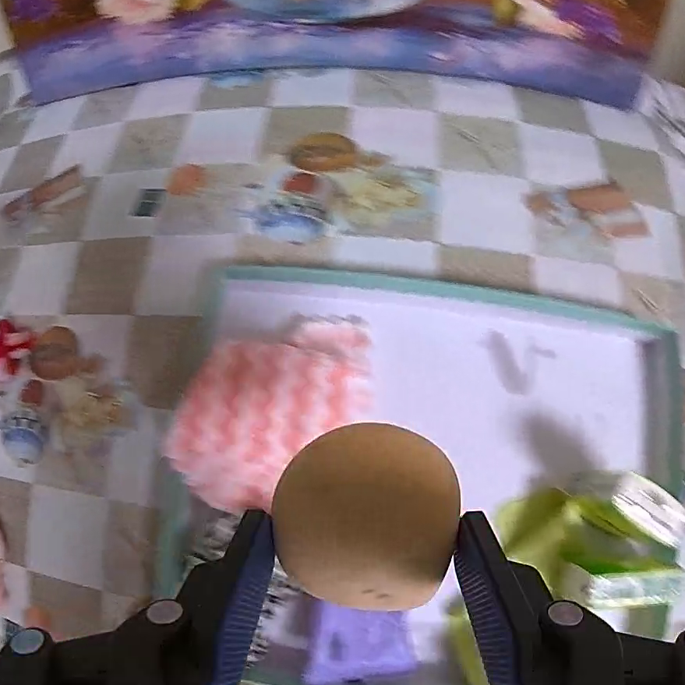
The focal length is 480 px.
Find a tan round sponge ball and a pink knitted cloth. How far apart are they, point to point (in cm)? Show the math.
Tan round sponge ball: pixel (366, 517), depth: about 10.7 cm
Pink knitted cloth: pixel (273, 408), depth: about 24.4 cm
Gap across the image: about 5.0 cm
Depth gap = 24.4 - 10.7 = 13.7 cm
Distance = sqrt(gap across the image^2 + depth gap^2) = sqrt(5.0^2 + 13.7^2) = 14.6 cm
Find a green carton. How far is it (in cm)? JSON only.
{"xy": [600, 541], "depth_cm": 25.8}
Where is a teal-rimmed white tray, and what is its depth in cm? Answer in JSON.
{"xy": [666, 385], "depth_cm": 26.5}
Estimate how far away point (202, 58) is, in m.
0.330
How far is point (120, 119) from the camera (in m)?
0.338
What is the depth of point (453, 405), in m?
0.278
